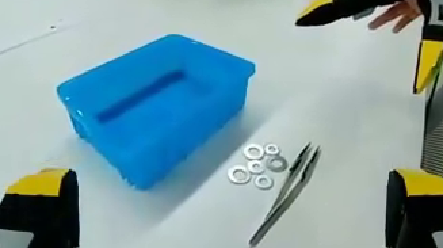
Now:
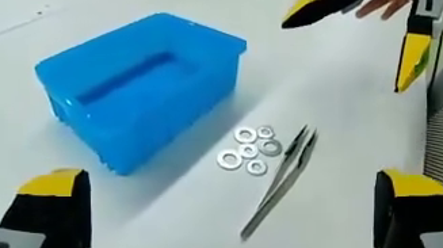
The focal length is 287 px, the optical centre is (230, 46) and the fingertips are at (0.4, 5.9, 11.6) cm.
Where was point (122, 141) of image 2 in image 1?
[141, 158]
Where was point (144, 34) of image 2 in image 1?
[158, 55]
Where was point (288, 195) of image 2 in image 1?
[292, 207]
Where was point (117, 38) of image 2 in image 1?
[133, 60]
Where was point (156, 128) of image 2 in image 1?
[172, 145]
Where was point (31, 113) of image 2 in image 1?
[49, 128]
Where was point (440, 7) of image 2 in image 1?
out of view
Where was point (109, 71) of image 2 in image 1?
[125, 90]
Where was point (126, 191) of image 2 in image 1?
[144, 205]
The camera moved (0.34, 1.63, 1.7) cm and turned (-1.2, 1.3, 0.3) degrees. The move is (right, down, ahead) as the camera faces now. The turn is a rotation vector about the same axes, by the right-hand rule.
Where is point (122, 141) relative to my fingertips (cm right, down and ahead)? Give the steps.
Match in image 1: (141, 158)
Lens distortion: too large to triangulate
Depth: about 16.8 cm
Right of the camera: about -7.0 cm
Down from the camera: about 6.1 cm
From the fingertips = (right, down, depth) - fingertips = (-7.0, 6.1, 16.8) - (0.4, 5.9, 11.6) = (-7.4, 0.2, 5.2) cm
Between the fingers? no
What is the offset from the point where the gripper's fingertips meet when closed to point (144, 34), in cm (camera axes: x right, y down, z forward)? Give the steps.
Match in image 1: (158, 55)
Lens distortion: small
With the camera's turn undone = (158, 55) rotated by (1.2, -1.3, -0.3) degrees = (151, 49)
Shift in y = 49 - 34 = 15 px
Pixels from centre = 49 - 46 = 3 px
Depth = (focal length * move down - pixels from centre * move ahead) / shift = (287 * 1.63 - 3 * 1.7) / 15 = (467.81 - 5.1) / 15 = 462.71 / 15 = 30.8 cm
Right of the camera: about -9.6 cm
Down from the camera: about -1.3 cm
From the fingertips = (right, down, depth) - fingertips = (-9.6, -1.3, 30.8) - (0.4, 5.9, 11.6) = (-10.0, -7.2, 19.2) cm
Between the fingers? no
